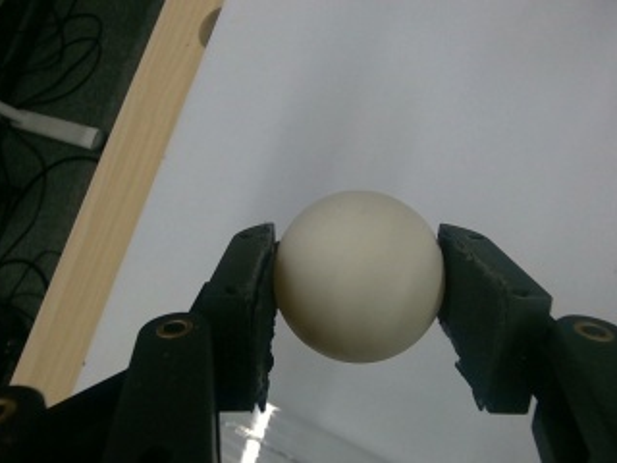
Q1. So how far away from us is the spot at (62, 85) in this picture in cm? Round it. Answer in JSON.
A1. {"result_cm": 145}

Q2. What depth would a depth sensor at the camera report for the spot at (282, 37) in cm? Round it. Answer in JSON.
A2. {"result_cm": 38}

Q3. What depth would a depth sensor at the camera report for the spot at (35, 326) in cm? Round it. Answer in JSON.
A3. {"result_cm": 43}

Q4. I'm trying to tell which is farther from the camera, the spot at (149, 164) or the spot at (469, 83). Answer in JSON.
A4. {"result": "spot at (149, 164)"}

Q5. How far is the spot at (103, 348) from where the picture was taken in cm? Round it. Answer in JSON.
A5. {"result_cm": 38}

